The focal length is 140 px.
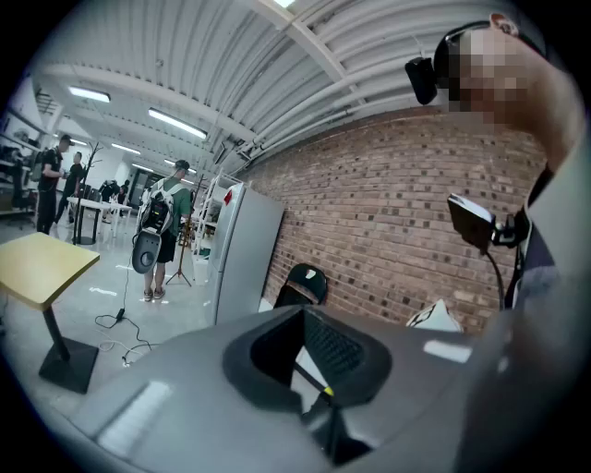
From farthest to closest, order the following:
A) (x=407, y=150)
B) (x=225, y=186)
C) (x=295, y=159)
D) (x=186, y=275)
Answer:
(x=225, y=186) > (x=186, y=275) > (x=295, y=159) > (x=407, y=150)

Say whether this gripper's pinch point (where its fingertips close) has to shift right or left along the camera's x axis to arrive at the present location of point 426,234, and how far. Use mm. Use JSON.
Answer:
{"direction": "right", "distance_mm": 751}

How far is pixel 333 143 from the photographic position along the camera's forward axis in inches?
52.91

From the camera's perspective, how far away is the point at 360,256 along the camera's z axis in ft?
3.070

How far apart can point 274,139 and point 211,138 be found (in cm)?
201.3

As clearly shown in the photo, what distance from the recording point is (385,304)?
0.747 m

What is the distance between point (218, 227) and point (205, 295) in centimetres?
83.4

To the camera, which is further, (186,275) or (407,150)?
(186,275)

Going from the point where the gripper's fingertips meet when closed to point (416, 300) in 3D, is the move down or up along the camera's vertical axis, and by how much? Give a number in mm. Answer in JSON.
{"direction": "down", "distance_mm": 321}

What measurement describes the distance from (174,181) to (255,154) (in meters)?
1.598

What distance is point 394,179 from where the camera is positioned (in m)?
0.854

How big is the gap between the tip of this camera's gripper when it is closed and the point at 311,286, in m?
1.051

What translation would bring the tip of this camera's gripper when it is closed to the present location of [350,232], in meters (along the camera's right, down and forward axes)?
(0.381, -0.086, 0.920)

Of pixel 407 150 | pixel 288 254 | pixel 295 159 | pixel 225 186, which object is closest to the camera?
pixel 407 150

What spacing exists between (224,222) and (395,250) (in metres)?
1.475

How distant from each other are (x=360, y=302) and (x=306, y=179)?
132.6 cm

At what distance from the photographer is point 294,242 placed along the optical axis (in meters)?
1.428

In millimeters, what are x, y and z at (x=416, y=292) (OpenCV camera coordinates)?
(680, 327, 644)

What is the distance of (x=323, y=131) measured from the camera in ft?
4.950

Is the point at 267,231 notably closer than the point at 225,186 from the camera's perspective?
Yes

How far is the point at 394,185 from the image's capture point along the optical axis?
850 millimetres

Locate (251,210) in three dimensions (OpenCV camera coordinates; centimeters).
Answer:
(-46.4, -25.7, 130.3)

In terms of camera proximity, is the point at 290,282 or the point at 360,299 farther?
the point at 290,282

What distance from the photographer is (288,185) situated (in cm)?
172.5

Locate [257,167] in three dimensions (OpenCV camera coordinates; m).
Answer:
(-0.890, -1.457, 2.705)

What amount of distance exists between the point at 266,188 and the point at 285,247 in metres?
1.164

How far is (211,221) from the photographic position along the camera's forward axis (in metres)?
2.825
